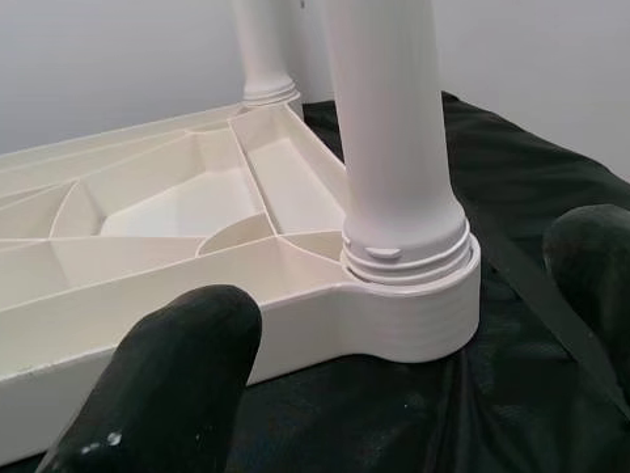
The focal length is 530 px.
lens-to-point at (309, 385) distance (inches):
8
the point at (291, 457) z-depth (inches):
7
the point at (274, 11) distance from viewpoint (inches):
18
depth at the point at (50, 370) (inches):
7
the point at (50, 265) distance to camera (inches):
10
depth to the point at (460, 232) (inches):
7
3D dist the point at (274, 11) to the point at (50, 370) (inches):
15
